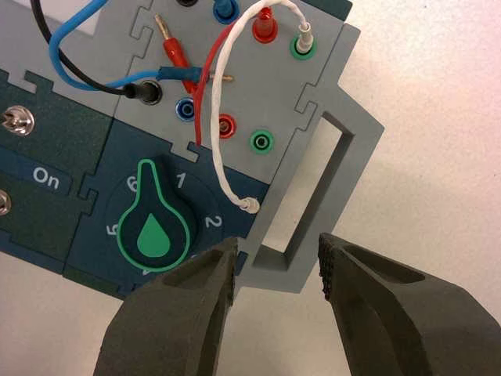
Find the depth of the green knob at (x=157, y=222).
A) 36 cm
B) 26 cm
C) 18 cm
D) 13 cm
Answer:
C) 18 cm
Report the depth value at the red plug at (x=265, y=27).
A) 8 cm
B) 17 cm
Answer:
B) 17 cm
How much jaw opening does the green knob at (x=157, y=222) require?
A) 6 cm
B) 9 cm
C) 13 cm
D) 4 cm
Answer:
D) 4 cm
